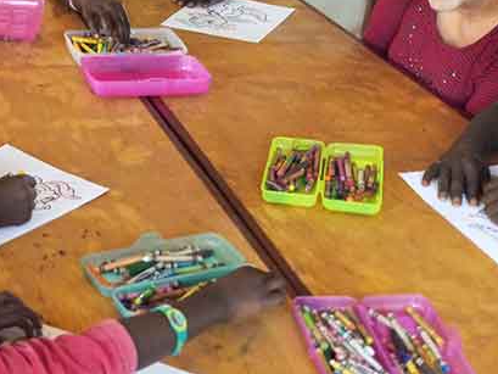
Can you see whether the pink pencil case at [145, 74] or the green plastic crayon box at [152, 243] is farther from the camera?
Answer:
The pink pencil case.
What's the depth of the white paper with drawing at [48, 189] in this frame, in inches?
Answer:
79.8 inches.
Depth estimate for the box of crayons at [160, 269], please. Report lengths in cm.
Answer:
182.1 centimetres.
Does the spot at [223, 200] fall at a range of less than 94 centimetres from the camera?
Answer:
No.
